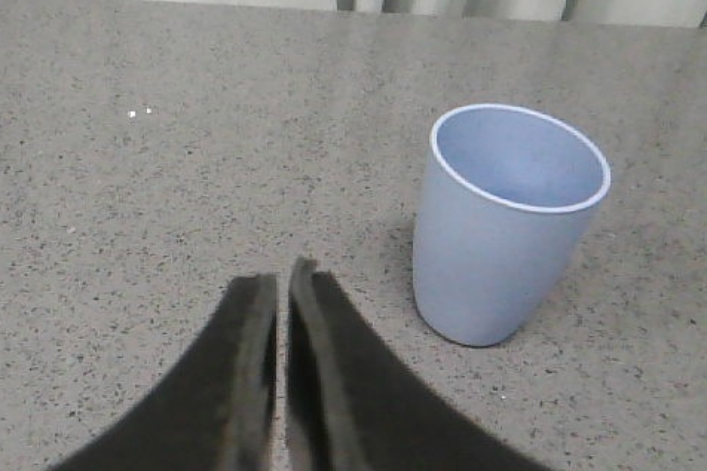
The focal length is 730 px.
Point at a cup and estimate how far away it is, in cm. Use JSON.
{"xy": [516, 182], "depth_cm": 37.2}
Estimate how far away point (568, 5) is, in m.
0.72
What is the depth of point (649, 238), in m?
0.45
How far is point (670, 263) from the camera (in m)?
0.43
